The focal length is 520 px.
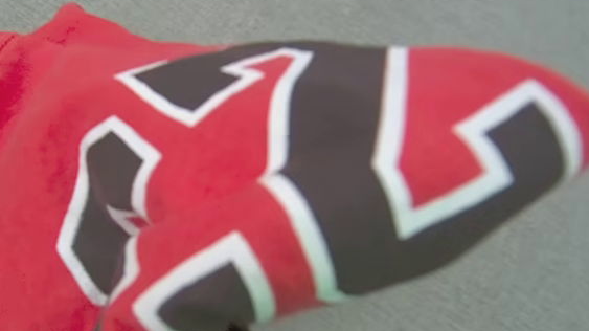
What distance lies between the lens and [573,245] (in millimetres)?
273

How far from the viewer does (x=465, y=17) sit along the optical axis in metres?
0.32

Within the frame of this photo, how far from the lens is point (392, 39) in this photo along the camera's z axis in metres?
0.29

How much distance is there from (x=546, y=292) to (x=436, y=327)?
0.06 metres

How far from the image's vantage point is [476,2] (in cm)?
32.3

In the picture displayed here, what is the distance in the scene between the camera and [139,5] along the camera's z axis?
0.26 metres

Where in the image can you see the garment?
(314, 149)

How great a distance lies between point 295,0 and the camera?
289 mm

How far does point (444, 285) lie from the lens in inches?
9.70

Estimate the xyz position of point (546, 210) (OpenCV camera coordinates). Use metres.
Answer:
(0.116, 0.023, 0.277)

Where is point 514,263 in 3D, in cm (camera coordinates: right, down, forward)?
(9.8, 4.6, 26.1)

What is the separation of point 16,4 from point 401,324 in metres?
0.24

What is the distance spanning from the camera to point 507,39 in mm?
316
